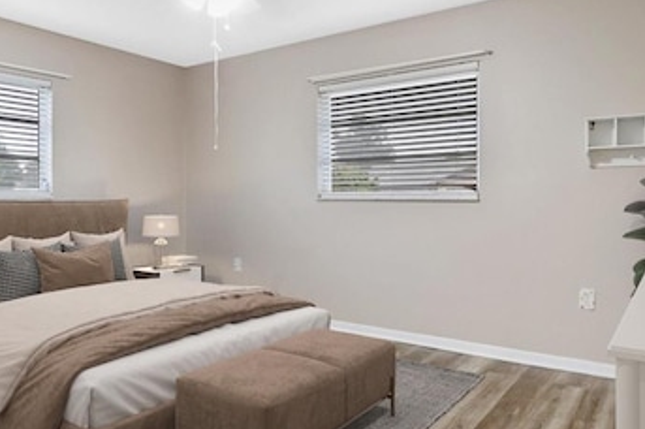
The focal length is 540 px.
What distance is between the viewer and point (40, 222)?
170 inches

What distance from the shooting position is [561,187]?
377 centimetres

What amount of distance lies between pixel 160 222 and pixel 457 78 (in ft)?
9.59

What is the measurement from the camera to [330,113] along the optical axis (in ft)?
16.1

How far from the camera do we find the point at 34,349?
7.68 feet

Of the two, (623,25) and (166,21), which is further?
(166,21)

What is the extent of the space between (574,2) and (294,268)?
3.13m

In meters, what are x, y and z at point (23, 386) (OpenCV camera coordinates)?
(-1.29, 0.74, 2.26)

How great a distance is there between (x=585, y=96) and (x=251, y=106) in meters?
3.02

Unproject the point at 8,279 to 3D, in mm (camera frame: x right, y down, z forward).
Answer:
(-2093, 428, 3452)

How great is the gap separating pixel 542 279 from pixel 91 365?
2991 millimetres

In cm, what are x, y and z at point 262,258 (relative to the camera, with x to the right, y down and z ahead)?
(-62, 43, 534)

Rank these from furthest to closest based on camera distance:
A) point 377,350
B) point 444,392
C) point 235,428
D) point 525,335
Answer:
1. point 525,335
2. point 444,392
3. point 377,350
4. point 235,428

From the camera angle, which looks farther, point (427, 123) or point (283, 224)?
point (283, 224)

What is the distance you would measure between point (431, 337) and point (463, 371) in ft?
2.02

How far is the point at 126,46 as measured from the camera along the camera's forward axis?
5.02 metres

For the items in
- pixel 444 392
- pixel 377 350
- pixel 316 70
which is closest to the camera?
pixel 377 350

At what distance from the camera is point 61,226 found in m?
4.46

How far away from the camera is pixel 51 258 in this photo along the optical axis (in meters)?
3.65

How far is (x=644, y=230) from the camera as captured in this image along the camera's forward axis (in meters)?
3.07

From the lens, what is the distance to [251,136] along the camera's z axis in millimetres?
5368

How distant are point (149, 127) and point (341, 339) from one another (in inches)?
140

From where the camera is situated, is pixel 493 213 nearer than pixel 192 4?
No
